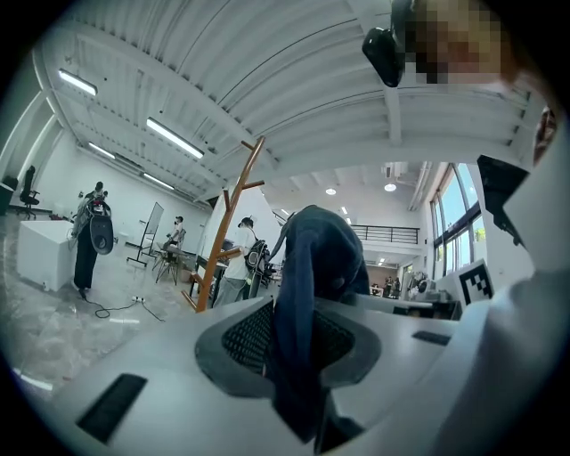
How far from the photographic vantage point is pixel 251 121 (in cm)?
163.3

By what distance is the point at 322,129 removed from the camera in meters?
1.551

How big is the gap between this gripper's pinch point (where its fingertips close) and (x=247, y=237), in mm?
1621

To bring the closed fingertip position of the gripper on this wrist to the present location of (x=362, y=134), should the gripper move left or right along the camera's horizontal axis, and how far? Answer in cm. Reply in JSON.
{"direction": "right", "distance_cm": 101.8}

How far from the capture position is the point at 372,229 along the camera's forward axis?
6.296 m

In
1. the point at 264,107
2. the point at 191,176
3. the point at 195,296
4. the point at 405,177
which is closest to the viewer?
the point at 264,107

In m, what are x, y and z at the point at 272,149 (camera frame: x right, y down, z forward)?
(-0.207, -1.383, 2.120)

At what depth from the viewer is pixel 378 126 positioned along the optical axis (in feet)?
4.017

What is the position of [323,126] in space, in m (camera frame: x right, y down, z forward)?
(0.516, -1.364, 1.504)

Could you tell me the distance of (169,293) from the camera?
2049 millimetres

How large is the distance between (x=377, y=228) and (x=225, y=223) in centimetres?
757.4

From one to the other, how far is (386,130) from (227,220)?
6.756 feet

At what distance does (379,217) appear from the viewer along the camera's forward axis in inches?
241.66

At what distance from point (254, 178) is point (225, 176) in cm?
111.5

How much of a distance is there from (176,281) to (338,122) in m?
4.624

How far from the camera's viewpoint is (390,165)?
373.6 cm

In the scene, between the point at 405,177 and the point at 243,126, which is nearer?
the point at 243,126

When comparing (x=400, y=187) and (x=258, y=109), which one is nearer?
(x=258, y=109)

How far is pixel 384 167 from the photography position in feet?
13.584

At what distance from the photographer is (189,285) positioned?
9.632ft

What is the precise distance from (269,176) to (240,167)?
2.794 ft

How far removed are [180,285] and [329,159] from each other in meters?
4.132

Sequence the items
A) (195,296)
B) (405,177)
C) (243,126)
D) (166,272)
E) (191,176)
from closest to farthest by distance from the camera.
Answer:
(243,126), (195,296), (166,272), (191,176), (405,177)

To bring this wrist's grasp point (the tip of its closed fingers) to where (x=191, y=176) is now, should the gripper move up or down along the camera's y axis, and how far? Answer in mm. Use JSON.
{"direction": "up", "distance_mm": 1723}

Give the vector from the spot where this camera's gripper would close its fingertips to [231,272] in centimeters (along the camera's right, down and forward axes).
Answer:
(-65.8, 47.9, 140.9)

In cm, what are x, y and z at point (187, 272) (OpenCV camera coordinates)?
(-271.9, 120.4, 318.2)
